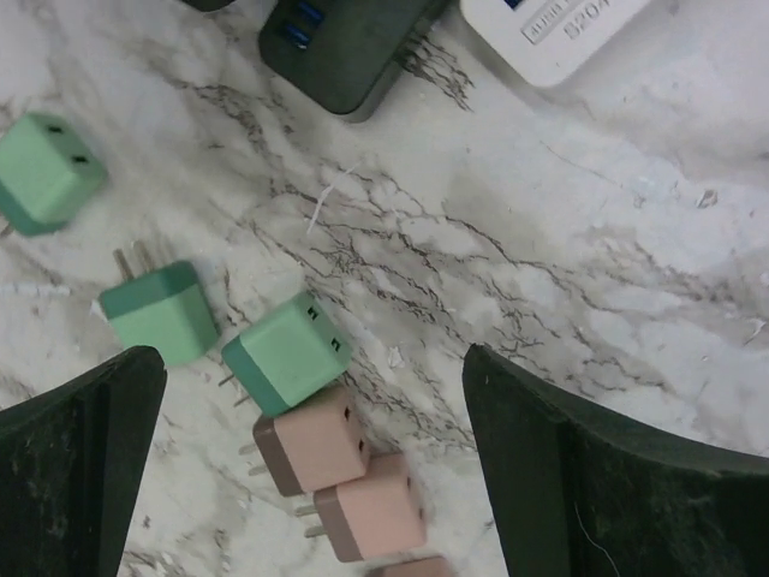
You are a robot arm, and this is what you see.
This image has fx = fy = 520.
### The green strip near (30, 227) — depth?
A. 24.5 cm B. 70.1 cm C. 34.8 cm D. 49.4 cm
A

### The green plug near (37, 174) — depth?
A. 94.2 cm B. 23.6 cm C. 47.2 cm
B

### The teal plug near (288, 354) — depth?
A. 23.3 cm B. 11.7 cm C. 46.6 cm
A

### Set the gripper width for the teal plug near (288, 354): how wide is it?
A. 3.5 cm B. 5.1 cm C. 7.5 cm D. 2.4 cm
B

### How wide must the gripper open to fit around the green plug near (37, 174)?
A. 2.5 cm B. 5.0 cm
B

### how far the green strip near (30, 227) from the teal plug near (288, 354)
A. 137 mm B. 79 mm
A

